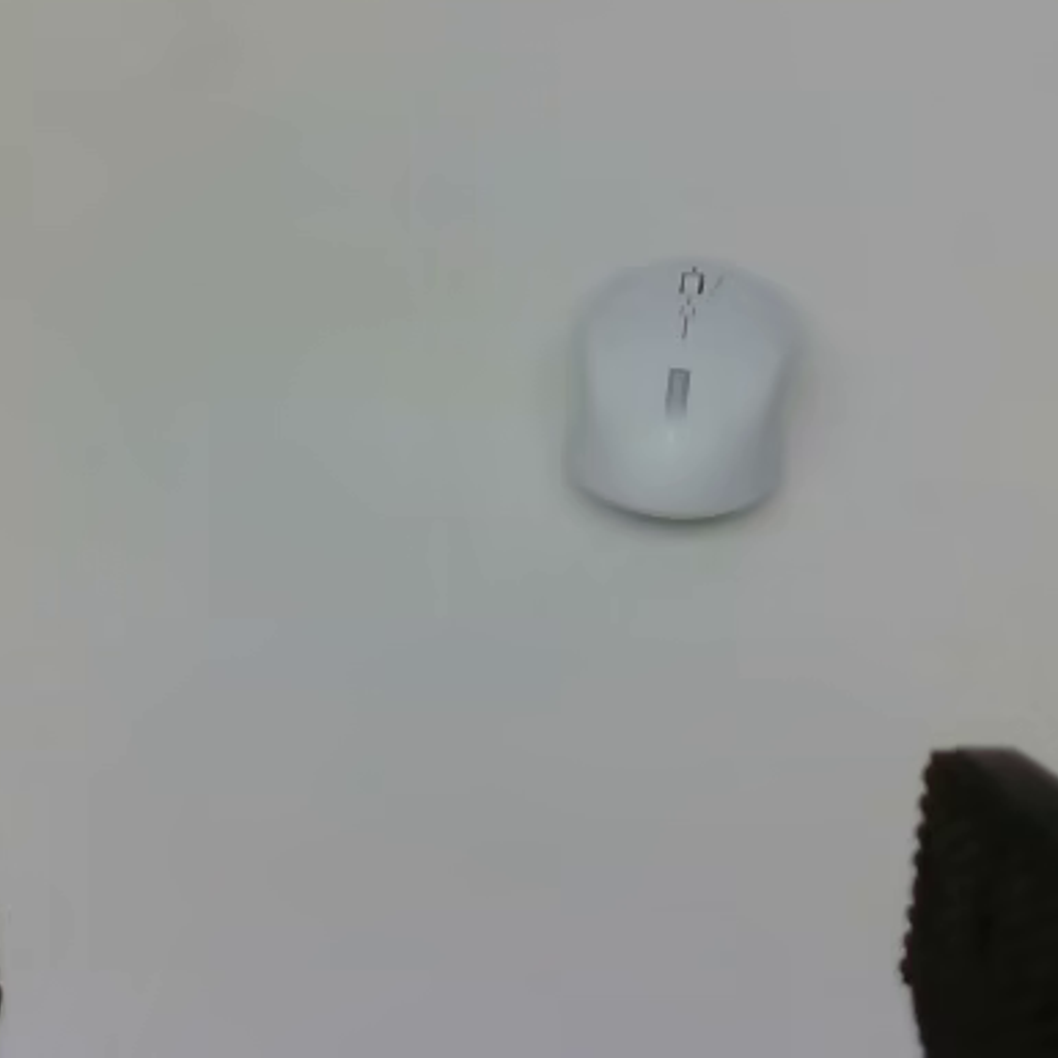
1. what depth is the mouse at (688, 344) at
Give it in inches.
Approximately 19.1 in
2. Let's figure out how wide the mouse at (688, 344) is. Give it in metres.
Approximately 0.060 m
